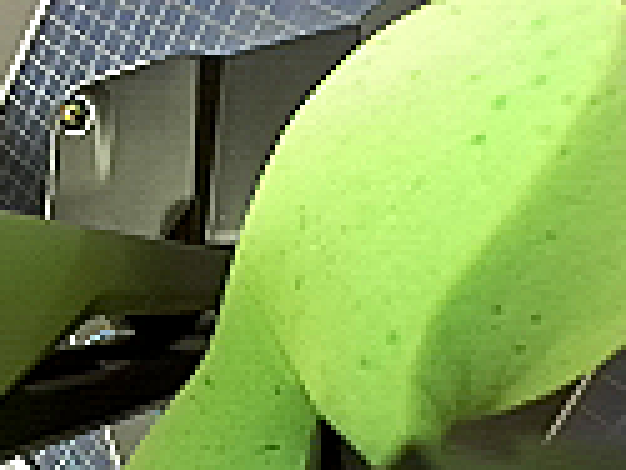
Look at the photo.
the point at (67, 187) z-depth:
54.3 centimetres
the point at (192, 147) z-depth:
48.8 centimetres
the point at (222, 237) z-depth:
48.2 centimetres
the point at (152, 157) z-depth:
50.5 centimetres
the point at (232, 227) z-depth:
48.6 centimetres
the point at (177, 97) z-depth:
50.6 centimetres
